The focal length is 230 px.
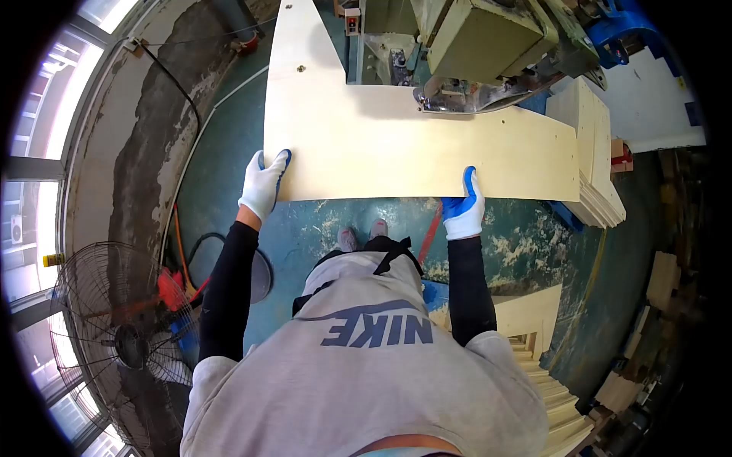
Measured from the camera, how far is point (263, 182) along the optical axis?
356 mm

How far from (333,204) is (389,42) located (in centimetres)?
100.8

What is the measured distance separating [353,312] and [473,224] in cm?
26.9

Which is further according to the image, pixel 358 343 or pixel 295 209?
pixel 295 209

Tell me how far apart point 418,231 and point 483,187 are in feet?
3.430

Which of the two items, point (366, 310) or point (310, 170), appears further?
point (310, 170)

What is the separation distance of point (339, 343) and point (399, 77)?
0.579 metres

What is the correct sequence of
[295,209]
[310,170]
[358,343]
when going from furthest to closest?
[295,209], [310,170], [358,343]

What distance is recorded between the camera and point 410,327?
295mm

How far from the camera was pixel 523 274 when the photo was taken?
1.488m

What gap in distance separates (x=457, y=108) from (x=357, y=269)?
0.417 m

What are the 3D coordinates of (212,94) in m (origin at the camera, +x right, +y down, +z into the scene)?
(-1.107, -1.029, 1.242)

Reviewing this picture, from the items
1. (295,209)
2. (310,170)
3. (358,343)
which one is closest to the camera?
(358,343)

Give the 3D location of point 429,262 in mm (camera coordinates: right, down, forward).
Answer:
(419, 186, 1405)

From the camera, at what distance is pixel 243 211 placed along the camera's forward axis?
1.164ft

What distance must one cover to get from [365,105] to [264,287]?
1.328 meters

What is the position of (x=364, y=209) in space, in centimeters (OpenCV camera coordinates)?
(1.4, -14.0, 140.9)

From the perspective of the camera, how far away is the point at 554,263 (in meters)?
1.500

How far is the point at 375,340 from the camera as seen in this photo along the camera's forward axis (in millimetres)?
266

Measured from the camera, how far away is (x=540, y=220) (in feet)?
4.736

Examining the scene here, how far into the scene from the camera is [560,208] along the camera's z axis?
130.6cm

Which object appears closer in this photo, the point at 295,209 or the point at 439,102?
the point at 439,102

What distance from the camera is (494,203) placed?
1418mm
